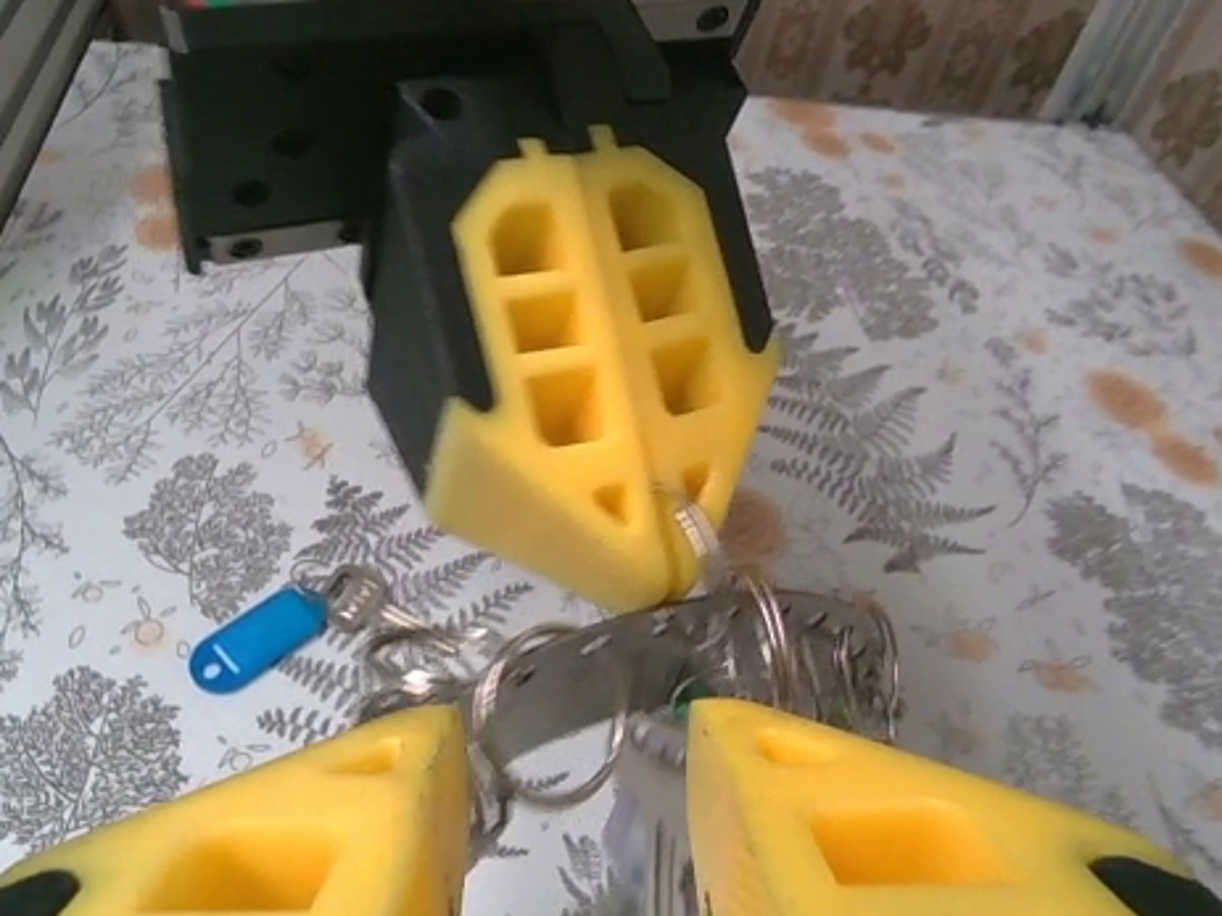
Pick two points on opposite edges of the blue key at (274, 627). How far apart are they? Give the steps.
Real span ≈ 4.7 cm
Endpoints: (195, 682), (320, 597)
Apparent span = √((320 − 195)² + (682 − 597)²) = 151 px
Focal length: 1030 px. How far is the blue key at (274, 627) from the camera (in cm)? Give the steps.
Depth = focal length × real span / apparent span = 1030 × 4.7 / 151 = 32.1 cm
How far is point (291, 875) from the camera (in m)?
0.07
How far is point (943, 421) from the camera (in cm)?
48.5
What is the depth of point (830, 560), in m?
0.41
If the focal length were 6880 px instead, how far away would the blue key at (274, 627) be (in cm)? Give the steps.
Depth = focal length × real span / apparent span = 6880 × 4.7 / 151 = 214.1 cm
